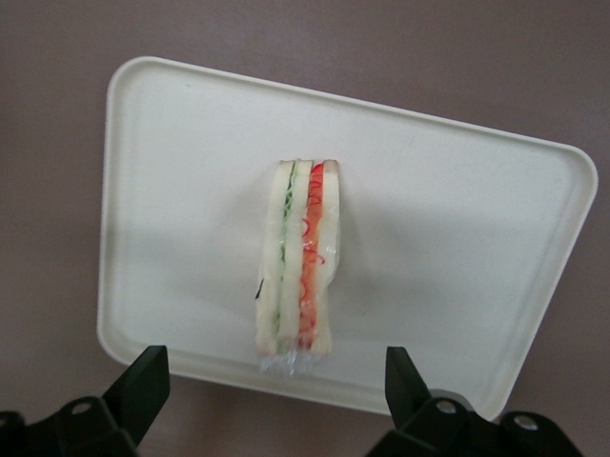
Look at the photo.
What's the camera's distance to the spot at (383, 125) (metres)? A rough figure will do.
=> 0.29m, roughly.
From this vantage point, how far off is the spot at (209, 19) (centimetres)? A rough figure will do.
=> It's 27cm away.
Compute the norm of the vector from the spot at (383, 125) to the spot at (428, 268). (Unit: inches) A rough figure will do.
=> Around 5in.
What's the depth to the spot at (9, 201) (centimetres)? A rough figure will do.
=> About 31cm from the camera.
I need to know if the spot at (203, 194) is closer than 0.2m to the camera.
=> no
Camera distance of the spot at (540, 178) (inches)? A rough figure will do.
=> Roughly 11in.
